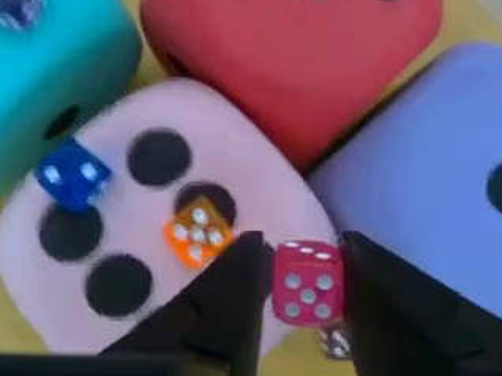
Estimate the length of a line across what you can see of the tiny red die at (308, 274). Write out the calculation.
Actual size ≈ 1.6 cm
Endpoints: (308, 240), (308, 326)
Apparent size = 326 - 240 = 86 px
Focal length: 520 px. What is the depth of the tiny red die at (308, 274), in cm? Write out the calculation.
Depth = focal length · actual size / apparent size = 520 · 1.6 / 86 = 9.7 cm
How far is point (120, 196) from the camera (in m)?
0.136
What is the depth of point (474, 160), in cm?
15.2
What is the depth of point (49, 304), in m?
0.134
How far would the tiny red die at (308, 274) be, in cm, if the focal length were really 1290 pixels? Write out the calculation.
Depth = focal length · actual size / apparent size = 1290 · 1.6 / 86 = 24.0 cm
